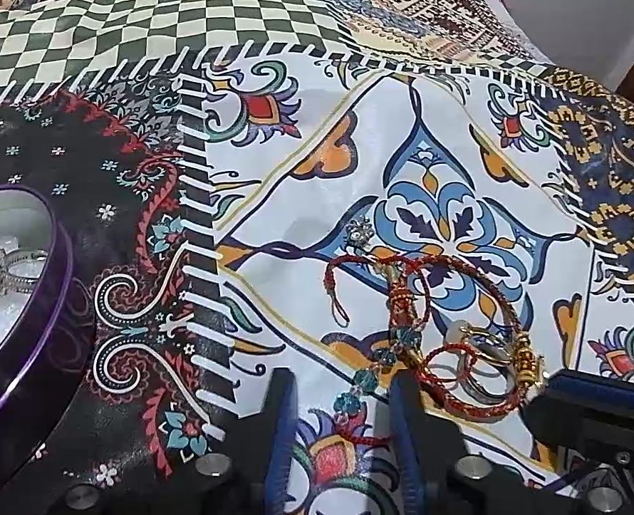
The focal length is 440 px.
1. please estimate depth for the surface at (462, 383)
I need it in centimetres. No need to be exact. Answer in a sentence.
It's about 13 cm away.
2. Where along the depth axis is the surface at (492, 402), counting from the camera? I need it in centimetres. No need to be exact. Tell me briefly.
Roughly 13 cm.
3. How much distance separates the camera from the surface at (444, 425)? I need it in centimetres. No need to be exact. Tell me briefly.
Depth: 9 cm.
